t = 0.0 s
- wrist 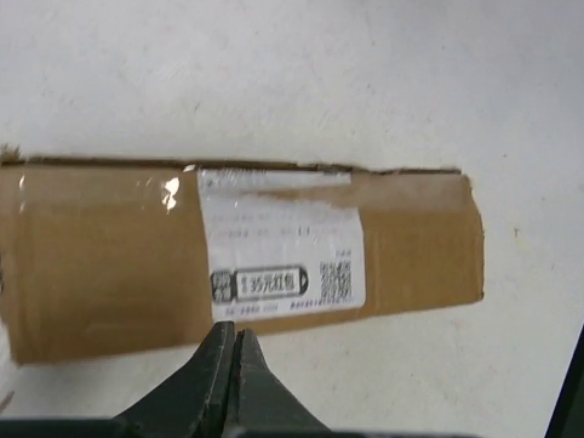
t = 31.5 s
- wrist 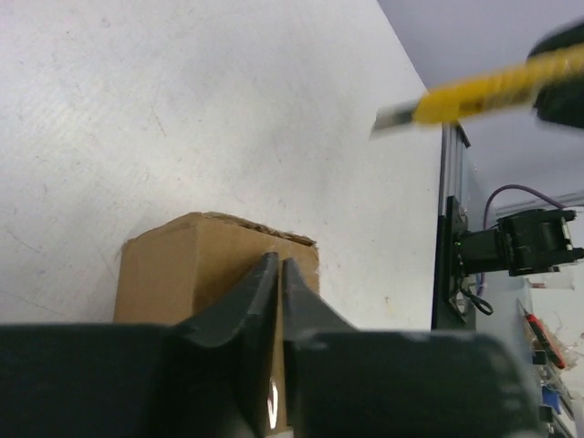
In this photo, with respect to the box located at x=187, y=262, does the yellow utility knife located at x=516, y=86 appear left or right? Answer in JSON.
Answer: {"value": "right"}
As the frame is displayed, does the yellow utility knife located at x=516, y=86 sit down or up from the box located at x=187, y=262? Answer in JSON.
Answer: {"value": "up"}
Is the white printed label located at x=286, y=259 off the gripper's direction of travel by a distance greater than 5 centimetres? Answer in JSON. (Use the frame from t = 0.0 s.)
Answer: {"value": false}
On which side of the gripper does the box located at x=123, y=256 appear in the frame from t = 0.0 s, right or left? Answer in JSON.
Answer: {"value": "left"}
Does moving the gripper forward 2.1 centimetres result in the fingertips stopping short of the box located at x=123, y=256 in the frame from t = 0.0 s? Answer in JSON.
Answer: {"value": true}
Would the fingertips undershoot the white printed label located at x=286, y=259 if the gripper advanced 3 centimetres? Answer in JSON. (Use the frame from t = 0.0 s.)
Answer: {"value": true}
